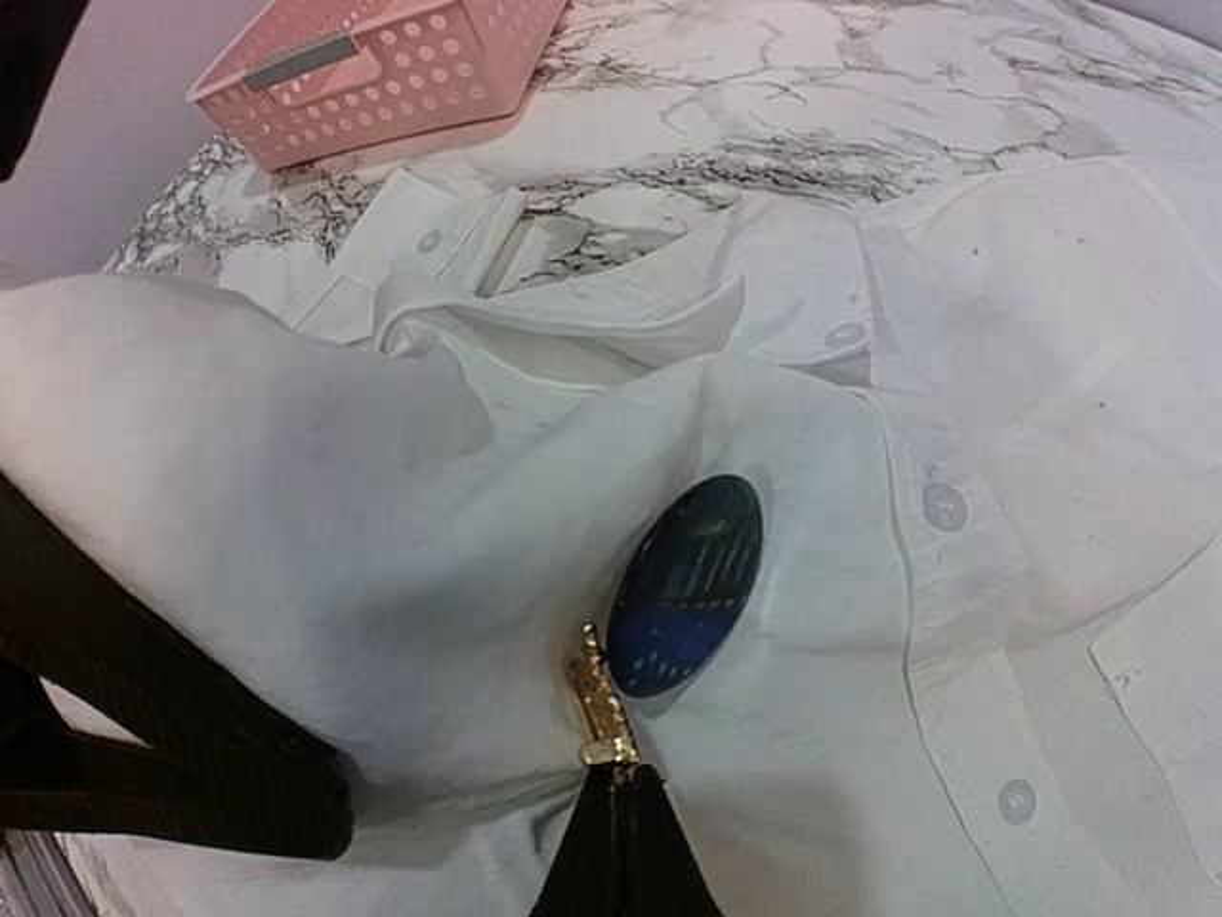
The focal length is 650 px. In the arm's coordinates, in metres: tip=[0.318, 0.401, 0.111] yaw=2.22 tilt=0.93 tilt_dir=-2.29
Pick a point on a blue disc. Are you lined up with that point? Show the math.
Blue disc: at (673, 644)
Spot straight below the gripper: (694, 778)
Offset right in the picture ≈ 0.002 m
Offset up in the picture ≈ 0.030 m
Picture right, in the arm's axes = (cos(yaw), sin(yaw)) = (cos(2.22), sin(2.22)) = (-0.605, 0.797)
Picture up, in the arm's axes = (-sin(yaw), cos(yaw)) = (-0.797, -0.605)
Move = offset right · picture right + offset up · picture up = 0.002 · (-0.605, 0.797) + 0.030 · (-0.797, -0.605) = (-0.025, -0.017) m
Target = tip + move = (0.318, 0.401) + (-0.025, -0.017) = (0.293, 0.384) m
Distance to move = √((-0.025)² + (-0.017)²) = 0.030 m
Lined up (within 0.02 m)? 0.030 ≥ 0.02, so no
